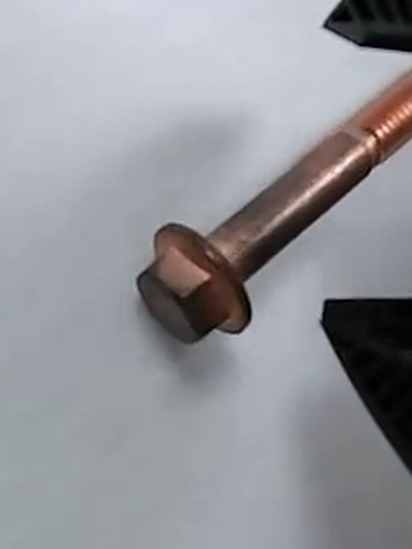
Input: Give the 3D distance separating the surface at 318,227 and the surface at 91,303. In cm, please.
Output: Around 4.5 centimetres.
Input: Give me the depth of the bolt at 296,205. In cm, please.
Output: Around 13.6 centimetres.
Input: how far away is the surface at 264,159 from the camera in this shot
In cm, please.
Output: Around 14.5 centimetres.
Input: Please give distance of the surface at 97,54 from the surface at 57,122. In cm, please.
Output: Around 1.3 centimetres.
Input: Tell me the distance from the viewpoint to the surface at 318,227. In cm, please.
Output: Around 14.9 centimetres.
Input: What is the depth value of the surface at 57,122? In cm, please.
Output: Around 13.1 centimetres.
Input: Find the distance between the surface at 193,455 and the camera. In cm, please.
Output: Around 14.0 centimetres.
